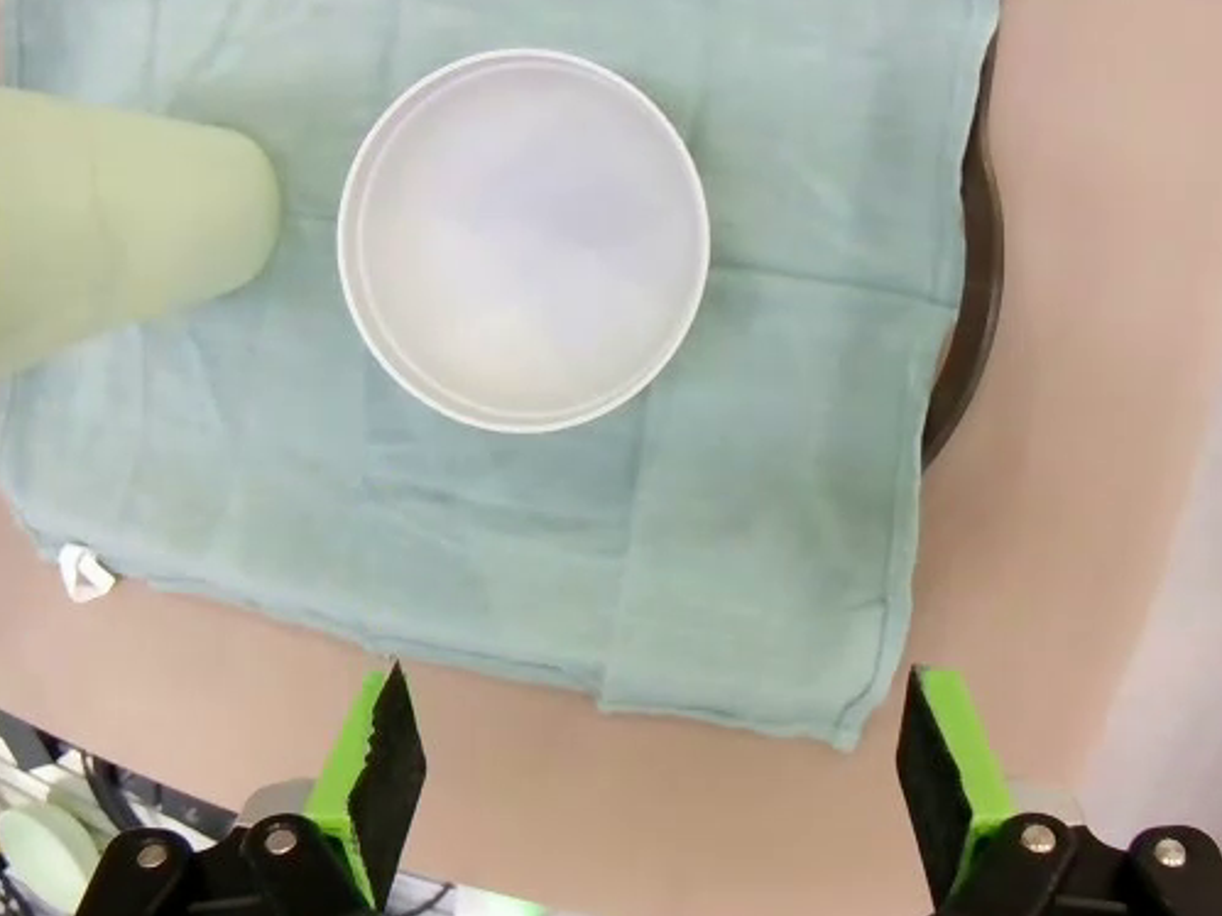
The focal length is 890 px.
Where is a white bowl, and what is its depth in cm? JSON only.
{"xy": [525, 209], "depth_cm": 29.0}
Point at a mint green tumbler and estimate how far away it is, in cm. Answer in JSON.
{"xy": [25, 221], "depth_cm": 16.7}
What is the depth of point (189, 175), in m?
0.246
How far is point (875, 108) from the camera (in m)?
0.276
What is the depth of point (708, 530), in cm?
32.4
